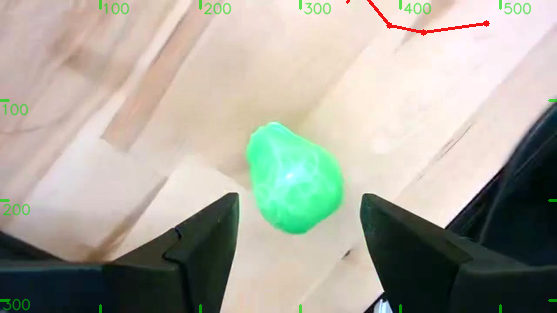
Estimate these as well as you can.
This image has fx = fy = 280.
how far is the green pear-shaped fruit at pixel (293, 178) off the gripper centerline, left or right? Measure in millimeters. Left 5 mm
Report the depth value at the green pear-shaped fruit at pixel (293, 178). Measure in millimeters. 126 mm
